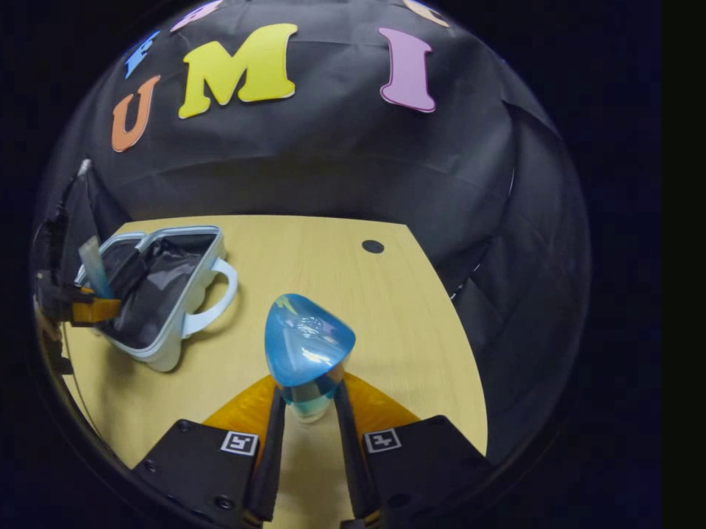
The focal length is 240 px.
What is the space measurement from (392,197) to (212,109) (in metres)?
0.57

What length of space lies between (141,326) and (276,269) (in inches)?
11.29

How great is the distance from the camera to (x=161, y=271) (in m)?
0.35

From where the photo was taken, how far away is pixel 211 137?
440mm

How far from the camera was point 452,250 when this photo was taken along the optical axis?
2.487 feet

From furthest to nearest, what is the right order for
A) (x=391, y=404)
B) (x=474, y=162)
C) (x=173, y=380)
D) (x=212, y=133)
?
(x=474, y=162)
(x=212, y=133)
(x=173, y=380)
(x=391, y=404)

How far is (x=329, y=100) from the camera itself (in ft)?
1.36

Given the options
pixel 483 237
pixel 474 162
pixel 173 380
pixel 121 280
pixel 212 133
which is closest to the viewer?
pixel 173 380

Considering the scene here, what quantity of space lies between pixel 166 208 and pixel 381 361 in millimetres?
806

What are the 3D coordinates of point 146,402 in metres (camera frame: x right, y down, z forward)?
(-0.282, 0.231, 0.171)

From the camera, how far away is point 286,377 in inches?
2.95

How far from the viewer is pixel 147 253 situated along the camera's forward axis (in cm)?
36.3

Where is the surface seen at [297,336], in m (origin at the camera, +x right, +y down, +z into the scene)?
(-0.021, 0.031, 0.083)

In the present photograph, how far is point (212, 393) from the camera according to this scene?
0.22 metres

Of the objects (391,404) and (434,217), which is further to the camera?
(434,217)

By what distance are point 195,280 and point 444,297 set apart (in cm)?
44.3

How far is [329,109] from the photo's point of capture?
432mm

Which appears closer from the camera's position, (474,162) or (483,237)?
(474,162)

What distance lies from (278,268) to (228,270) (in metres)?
0.11

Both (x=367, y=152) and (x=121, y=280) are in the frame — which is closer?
(x=121, y=280)

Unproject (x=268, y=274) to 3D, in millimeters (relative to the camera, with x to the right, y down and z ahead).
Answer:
(-161, 21, 419)

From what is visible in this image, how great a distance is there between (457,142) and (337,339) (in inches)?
26.33

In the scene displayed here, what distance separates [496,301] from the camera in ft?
2.55
